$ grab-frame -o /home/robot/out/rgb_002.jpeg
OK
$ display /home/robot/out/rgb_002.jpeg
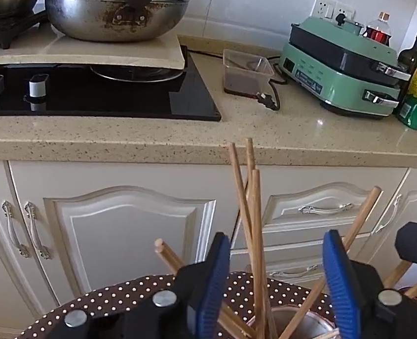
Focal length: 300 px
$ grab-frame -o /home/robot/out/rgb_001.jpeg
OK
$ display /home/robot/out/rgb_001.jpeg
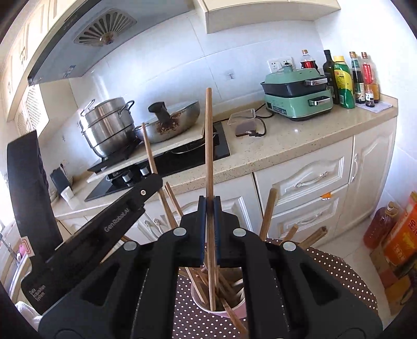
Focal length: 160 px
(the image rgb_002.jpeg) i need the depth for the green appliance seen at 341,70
approximately 60.1 centimetres
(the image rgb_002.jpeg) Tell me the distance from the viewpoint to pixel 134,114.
approximately 47.4 centimetres
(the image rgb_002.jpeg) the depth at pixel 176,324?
approximately 7.4 centimetres
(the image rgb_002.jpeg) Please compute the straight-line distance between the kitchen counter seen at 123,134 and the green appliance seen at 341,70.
approximately 48.1 centimetres
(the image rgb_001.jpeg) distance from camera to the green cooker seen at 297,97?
approximately 48.3 centimetres
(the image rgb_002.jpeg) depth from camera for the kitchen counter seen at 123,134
approximately 42.7 centimetres
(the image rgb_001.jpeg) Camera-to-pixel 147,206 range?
approximately 51.6 centimetres
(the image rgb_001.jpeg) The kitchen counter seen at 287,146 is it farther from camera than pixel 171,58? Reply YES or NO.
NO
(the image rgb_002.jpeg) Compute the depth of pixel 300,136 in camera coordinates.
approximately 52.2 centimetres
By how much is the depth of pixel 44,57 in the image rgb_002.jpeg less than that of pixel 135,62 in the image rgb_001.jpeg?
34.1 centimetres
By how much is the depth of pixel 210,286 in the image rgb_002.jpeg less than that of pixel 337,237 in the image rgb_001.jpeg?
58.2 centimetres
